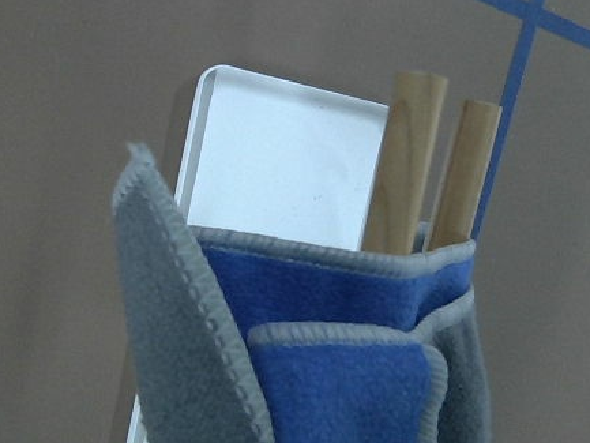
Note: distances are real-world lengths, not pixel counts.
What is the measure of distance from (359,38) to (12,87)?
15.8 cm

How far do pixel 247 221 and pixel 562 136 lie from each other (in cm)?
19.5

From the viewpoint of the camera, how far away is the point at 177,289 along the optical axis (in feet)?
0.480

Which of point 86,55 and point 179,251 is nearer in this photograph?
point 179,251

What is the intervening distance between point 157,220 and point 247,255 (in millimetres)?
22

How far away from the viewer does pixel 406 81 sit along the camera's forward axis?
17.7 centimetres

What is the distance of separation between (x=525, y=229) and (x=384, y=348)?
0.248 m

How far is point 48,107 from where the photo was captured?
0.262m

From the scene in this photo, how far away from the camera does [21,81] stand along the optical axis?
0.841 feet

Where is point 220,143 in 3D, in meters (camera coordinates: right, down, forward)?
(-0.034, -0.036, 0.290)

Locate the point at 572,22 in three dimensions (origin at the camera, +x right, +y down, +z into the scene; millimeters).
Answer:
(157, -112, 352)

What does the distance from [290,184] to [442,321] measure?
0.486ft

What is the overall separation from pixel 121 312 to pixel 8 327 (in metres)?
0.047

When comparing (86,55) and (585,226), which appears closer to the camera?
(86,55)

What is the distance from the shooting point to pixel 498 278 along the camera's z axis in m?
0.368

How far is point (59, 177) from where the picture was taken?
0.269m

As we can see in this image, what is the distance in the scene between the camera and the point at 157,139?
281 mm

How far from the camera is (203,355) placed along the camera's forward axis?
14.7 centimetres

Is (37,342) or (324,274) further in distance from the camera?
(37,342)

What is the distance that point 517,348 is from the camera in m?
0.383

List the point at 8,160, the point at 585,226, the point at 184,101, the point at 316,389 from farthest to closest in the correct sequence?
the point at 585,226 > the point at 184,101 > the point at 8,160 > the point at 316,389

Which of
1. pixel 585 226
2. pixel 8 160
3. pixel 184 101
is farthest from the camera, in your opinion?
pixel 585 226

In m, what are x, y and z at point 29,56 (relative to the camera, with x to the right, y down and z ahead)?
(-0.108, -0.067, 0.255)
